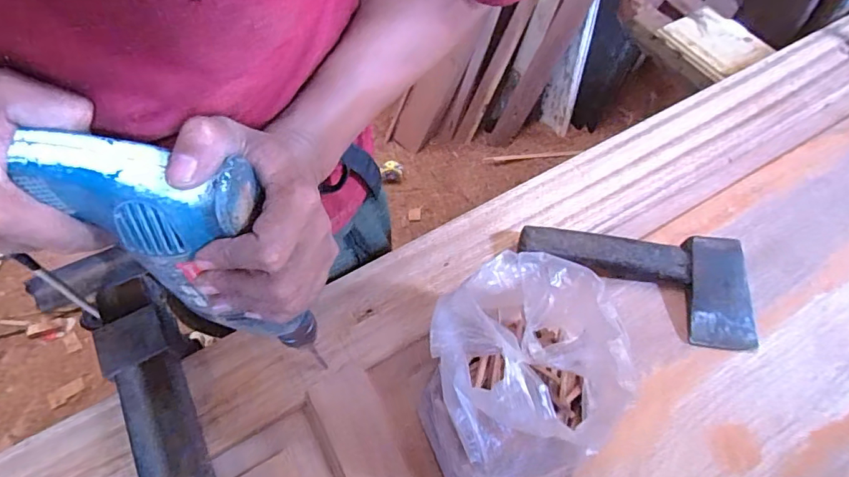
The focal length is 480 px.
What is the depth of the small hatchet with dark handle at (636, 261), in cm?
49.8
